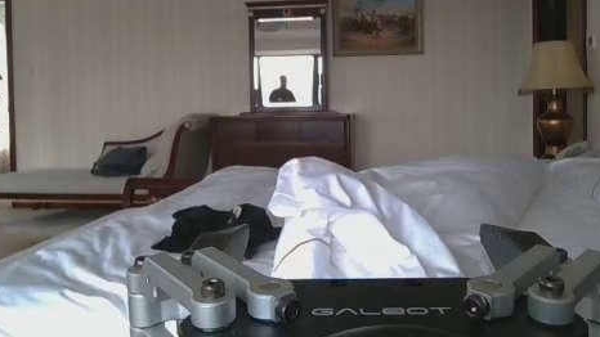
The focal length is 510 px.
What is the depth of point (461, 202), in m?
1.259
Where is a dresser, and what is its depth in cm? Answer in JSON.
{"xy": [268, 140], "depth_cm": 414.6}
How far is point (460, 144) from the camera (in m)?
4.456
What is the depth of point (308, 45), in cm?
453.0
